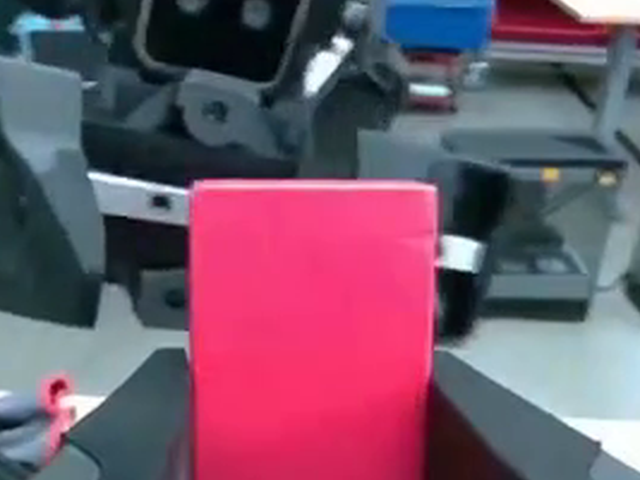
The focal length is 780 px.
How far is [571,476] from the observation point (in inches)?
2.84

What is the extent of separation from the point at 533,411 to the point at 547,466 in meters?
0.014

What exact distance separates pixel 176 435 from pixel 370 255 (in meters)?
0.033

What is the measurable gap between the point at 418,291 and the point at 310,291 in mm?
13

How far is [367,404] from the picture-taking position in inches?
3.82

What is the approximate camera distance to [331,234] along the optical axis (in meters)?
0.095

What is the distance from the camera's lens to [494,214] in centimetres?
23.2

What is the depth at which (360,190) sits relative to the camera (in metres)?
0.095

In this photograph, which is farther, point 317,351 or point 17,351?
point 17,351

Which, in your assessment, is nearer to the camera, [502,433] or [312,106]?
[502,433]

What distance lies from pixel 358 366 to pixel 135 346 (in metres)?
2.161

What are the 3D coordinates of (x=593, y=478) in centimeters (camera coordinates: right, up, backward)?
(2.4, -2.1, -7.2)

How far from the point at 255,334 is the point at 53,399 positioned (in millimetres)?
622

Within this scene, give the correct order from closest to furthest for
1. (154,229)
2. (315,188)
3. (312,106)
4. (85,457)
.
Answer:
(85,457), (315,188), (154,229), (312,106)

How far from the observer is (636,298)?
257.0 centimetres

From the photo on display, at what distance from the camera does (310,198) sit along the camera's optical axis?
0.311ft

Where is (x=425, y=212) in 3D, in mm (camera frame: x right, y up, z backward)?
(13, 3, -96)

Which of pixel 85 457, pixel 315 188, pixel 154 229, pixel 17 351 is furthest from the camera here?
pixel 17 351

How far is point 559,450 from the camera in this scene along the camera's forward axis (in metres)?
0.078

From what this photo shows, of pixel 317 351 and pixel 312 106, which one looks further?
pixel 312 106

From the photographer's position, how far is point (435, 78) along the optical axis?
3.781 metres

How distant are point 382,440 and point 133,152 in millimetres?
126

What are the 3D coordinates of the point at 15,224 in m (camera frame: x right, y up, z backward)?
(-0.070, 0.004, -0.172)
